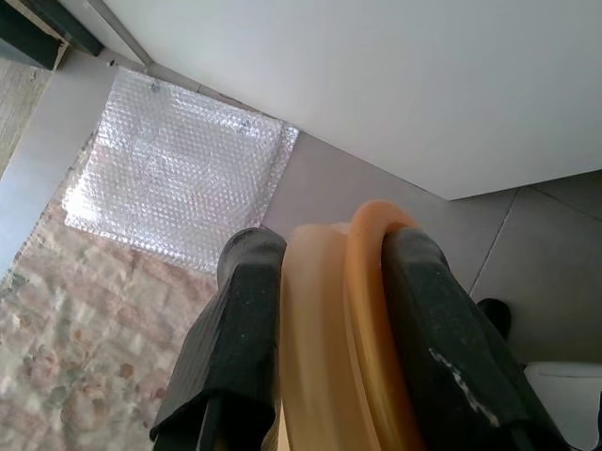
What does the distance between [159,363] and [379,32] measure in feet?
1.989

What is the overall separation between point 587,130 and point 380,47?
166mm

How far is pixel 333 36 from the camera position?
31.2cm

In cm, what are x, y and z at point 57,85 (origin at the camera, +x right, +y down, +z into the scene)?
(-42.9, -24.1, 65.7)

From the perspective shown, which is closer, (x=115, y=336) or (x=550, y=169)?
(x=550, y=169)

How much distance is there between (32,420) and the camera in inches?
25.20

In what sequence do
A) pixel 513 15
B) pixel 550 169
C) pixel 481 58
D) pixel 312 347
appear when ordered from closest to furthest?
pixel 312 347 < pixel 513 15 < pixel 481 58 < pixel 550 169

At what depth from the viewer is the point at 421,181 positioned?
2.026ft

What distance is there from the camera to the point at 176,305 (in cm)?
64.1

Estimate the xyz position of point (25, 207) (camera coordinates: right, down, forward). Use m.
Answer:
(-0.480, -0.029, 0.649)

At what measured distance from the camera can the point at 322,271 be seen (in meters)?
0.084

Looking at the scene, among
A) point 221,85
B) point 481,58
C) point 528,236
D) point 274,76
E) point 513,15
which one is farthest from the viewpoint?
point 528,236

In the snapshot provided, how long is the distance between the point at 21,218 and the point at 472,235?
0.781 m

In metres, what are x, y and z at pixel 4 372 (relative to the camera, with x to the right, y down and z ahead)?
(-0.510, 0.252, 0.642)

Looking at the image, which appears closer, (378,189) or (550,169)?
(550,169)

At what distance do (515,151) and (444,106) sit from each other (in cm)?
8.7

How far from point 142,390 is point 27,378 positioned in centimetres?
19.5

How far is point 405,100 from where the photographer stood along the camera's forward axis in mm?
366

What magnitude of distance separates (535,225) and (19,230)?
0.897 meters

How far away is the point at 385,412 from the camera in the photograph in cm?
6.2

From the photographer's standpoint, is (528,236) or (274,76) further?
(528,236)

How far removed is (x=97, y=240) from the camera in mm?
638

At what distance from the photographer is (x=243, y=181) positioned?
635 millimetres
